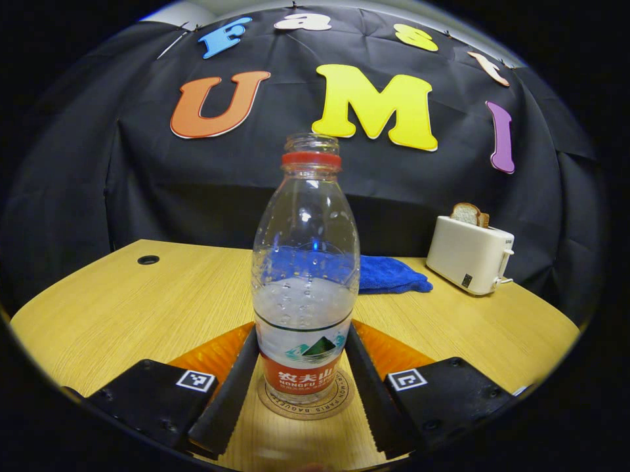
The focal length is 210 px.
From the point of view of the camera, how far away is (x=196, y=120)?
43.2cm

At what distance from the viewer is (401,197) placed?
1.649 ft

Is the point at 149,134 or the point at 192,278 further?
the point at 149,134

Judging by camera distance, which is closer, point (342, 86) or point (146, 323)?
point (146, 323)

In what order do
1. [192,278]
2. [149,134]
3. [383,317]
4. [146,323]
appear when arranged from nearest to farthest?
[146,323] → [383,317] → [192,278] → [149,134]

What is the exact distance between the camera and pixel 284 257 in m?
0.093

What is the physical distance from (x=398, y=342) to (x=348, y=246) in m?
0.075

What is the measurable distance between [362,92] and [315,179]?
556 millimetres

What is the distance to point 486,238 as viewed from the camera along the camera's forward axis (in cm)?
30.1

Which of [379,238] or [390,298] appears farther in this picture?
[379,238]

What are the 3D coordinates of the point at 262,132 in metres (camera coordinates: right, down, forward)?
(-0.127, -0.297, 0.455)

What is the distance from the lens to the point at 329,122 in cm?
45.9

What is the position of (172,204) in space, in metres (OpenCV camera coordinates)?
(-0.393, -0.104, 0.479)

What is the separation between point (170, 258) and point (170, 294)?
0.173 meters

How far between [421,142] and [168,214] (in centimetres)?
74.1

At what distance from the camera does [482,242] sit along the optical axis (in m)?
0.309

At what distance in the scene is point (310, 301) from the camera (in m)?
0.093

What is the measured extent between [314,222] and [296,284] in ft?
0.108

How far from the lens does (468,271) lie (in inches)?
13.28

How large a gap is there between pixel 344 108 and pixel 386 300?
51.7cm

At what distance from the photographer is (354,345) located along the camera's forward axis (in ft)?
0.362

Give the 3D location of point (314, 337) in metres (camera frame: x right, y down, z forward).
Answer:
(0.000, 0.059, 0.095)

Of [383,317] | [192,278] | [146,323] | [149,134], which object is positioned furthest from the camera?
[149,134]
